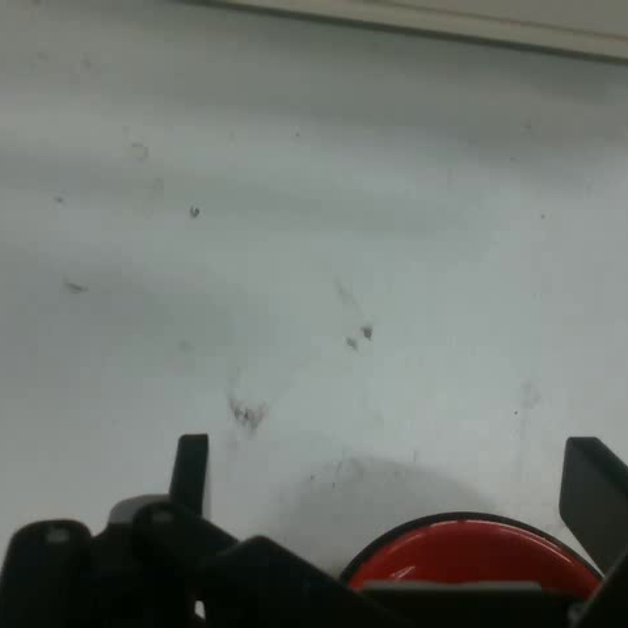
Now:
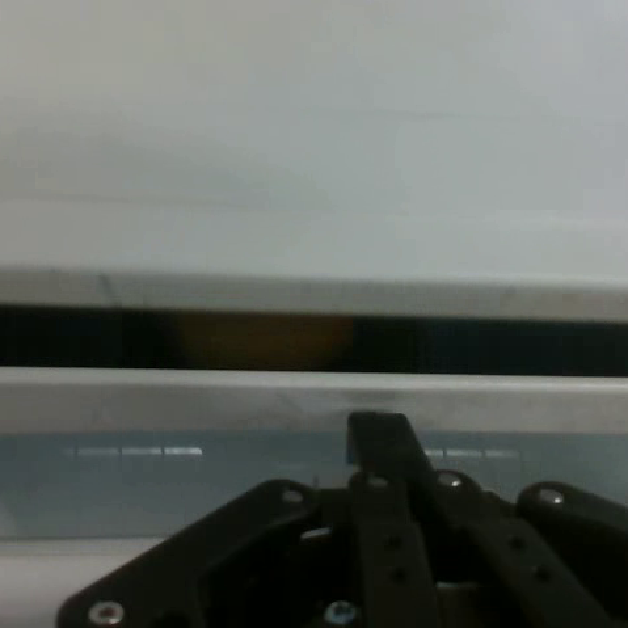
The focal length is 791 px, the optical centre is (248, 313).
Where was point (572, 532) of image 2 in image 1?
out of view
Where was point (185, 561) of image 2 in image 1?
on the gripper
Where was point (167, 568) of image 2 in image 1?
on the gripper
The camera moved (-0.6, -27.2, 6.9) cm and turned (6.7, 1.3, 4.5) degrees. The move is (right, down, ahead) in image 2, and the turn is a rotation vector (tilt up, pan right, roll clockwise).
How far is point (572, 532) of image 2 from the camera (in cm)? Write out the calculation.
Same point in image 1: out of view, so can't triangulate
Depth ≈ 13.1 cm
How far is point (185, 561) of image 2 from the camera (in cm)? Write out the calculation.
Same point in image 1: it moves with the camera, so can't triangulate
Depth ≈ 11.2 cm
